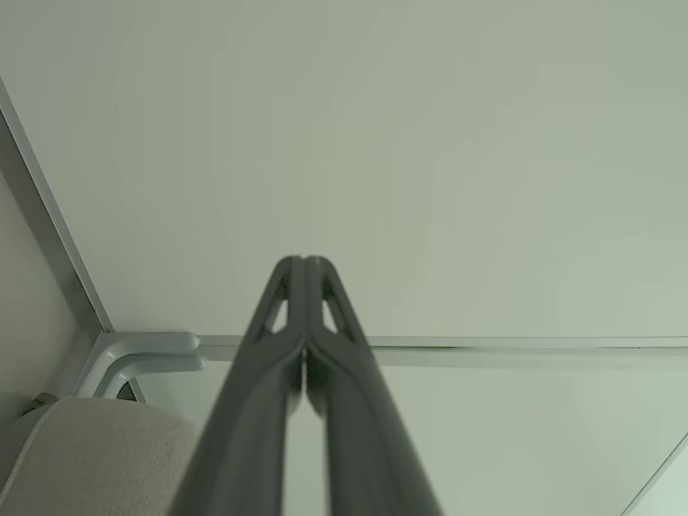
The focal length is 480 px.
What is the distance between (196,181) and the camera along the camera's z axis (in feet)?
2.078

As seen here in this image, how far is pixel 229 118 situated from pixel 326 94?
124mm

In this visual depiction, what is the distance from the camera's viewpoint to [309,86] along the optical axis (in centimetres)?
55.9

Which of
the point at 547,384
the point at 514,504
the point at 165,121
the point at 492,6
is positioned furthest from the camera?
the point at 514,504

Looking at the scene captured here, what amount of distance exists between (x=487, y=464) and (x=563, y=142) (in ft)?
2.459

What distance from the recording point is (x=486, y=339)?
32.73 inches

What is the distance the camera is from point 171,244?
0.700 m

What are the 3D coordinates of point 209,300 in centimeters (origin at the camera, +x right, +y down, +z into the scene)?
(-22.1, 6.9, 77.5)

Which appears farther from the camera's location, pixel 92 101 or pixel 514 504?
pixel 514 504

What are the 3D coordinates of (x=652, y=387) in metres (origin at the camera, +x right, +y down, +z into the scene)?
(0.537, 0.227, 0.896)

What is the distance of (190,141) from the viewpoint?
598 millimetres

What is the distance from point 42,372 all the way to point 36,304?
0.112 m

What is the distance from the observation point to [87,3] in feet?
1.605

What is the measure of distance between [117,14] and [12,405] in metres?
0.569

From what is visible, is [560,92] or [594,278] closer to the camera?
[560,92]

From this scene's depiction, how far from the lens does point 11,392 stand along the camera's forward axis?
2.136ft

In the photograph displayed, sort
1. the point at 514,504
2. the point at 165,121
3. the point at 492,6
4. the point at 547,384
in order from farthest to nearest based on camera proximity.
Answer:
the point at 514,504 → the point at 547,384 → the point at 165,121 → the point at 492,6

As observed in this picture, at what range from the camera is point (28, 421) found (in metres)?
0.622

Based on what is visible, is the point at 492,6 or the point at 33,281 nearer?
the point at 492,6

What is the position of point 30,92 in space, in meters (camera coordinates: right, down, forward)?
(-0.390, -0.207, 0.548)

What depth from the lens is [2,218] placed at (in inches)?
24.95

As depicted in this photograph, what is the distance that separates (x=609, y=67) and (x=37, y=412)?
84.4 centimetres

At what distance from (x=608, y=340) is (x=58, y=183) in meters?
0.883
